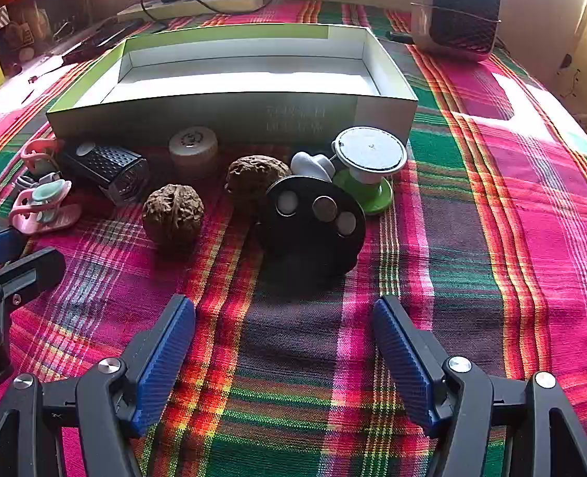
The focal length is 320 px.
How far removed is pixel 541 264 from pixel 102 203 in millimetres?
251

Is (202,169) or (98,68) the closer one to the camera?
(202,169)

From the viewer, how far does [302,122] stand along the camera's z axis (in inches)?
6.93

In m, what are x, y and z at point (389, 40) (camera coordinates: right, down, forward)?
(0.126, -0.249, 0.337)

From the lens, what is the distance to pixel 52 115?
15.7 centimetres

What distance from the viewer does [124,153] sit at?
15.2 centimetres

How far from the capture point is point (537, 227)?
0.509ft

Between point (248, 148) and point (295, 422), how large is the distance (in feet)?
0.49

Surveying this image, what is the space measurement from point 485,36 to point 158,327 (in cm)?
42.7

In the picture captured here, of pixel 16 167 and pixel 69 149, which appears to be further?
pixel 16 167

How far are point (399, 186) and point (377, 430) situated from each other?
125 millimetres

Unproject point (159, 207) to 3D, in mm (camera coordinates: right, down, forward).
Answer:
(-56, -13, 126)

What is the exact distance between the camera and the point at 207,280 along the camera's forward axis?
0.436ft

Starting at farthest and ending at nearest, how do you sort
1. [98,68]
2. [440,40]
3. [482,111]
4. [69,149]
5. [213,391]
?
[440,40]
[482,111]
[98,68]
[69,149]
[213,391]

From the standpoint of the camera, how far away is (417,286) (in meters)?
0.13

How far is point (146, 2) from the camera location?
429 millimetres

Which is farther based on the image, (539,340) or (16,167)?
(16,167)

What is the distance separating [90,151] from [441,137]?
22.9 cm

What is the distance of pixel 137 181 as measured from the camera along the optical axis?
155 millimetres

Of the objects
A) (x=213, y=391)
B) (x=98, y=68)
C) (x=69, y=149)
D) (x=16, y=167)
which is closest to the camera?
(x=213, y=391)

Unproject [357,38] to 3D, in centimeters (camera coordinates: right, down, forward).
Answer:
(6.3, -18.9, 25.7)

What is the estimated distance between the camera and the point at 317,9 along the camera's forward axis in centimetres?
42.3
